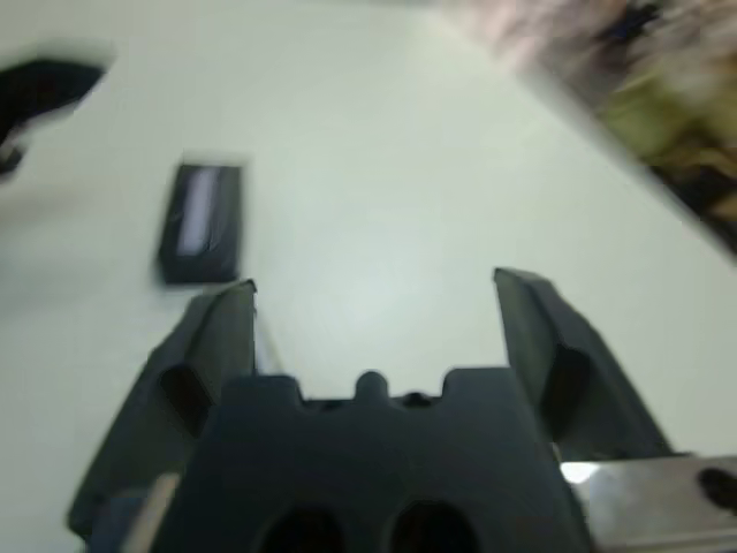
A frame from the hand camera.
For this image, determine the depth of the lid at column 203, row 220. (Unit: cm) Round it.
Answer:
25 cm
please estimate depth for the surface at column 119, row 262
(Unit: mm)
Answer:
247 mm
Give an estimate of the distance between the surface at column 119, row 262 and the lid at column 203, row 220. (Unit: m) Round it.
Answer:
0.07 m
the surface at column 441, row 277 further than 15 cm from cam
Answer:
yes
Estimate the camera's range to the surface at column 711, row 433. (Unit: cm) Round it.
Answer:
28 cm
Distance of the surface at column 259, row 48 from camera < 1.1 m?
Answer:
yes
